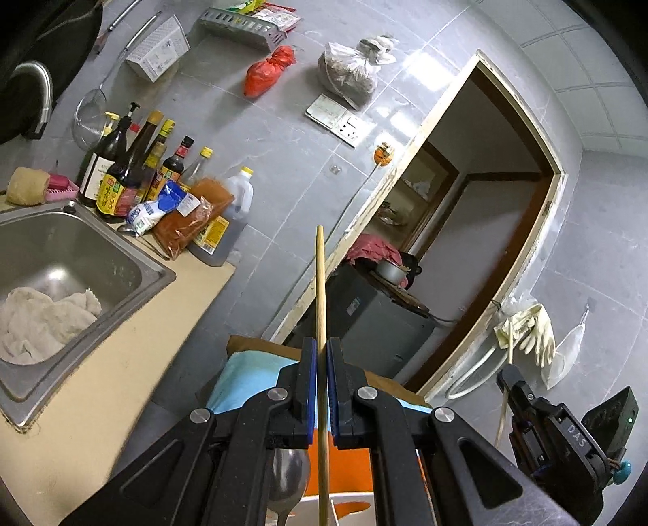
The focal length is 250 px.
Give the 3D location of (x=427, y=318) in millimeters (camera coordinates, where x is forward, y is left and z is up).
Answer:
(1294, -596, -203)

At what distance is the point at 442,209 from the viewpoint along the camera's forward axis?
186.3 centimetres

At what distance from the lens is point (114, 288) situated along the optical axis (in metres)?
0.289

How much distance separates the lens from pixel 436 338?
1.293 meters

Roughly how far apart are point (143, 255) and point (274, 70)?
538 millimetres

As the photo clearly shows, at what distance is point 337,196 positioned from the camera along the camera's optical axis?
2.135 ft

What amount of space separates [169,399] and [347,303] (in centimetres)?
99.1

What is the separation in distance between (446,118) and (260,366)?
86.73 inches

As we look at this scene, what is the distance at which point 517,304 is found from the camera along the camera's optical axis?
29.48 inches

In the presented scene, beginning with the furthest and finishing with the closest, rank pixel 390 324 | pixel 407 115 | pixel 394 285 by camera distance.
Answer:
pixel 394 285
pixel 390 324
pixel 407 115

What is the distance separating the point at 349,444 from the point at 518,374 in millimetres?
179

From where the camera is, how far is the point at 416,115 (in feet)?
1.932

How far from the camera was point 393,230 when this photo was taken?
204.4 centimetres

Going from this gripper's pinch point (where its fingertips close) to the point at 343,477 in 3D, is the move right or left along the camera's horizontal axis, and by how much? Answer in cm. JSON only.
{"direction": "right", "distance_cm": 3.0}

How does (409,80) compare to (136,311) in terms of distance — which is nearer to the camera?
(136,311)

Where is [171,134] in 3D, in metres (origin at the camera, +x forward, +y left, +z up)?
(0.520, 0.423, 0.420)

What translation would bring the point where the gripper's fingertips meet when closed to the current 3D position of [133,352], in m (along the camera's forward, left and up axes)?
(0.099, 0.223, -0.050)

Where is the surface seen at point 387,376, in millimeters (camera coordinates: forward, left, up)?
(1369, -398, -557)

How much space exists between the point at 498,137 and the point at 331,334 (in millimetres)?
1816

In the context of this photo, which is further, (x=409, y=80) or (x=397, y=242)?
(x=397, y=242)

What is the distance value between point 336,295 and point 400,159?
3.169 ft

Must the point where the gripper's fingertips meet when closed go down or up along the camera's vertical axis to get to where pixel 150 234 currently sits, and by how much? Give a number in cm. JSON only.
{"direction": "up", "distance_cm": 14.8}

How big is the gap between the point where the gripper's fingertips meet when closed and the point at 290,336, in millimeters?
1683

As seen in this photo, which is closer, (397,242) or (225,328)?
(225,328)

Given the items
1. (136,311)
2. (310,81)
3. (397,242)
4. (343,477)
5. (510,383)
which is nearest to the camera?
(510,383)

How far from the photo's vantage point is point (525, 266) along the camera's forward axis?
0.807 metres

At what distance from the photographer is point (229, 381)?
1.056 feet
